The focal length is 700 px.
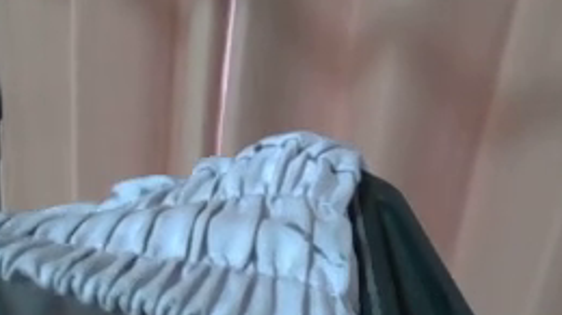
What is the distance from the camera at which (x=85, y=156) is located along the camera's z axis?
82.9 cm

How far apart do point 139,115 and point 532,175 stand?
1.362 feet

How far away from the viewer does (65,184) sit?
0.867 m

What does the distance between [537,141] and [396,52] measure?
0.149m

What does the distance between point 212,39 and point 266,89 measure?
3.23 inches

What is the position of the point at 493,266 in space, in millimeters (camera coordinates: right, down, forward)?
(211, 108, 693)

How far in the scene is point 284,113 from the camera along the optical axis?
71.5 cm

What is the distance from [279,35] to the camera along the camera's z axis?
26.81 inches

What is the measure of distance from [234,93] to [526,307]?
358 mm

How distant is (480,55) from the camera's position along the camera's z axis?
0.620 m

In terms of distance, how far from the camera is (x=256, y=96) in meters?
0.702

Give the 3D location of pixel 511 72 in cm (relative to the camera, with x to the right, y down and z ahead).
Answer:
(20.1, -7.4, 62.8)

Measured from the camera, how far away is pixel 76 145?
0.830 metres

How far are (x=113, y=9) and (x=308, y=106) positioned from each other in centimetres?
22.3

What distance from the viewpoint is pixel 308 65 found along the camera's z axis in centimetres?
69.8

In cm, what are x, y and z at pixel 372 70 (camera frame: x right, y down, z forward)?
(8.6, -8.1, 67.1)

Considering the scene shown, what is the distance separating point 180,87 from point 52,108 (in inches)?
6.60

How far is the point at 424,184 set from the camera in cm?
67.7
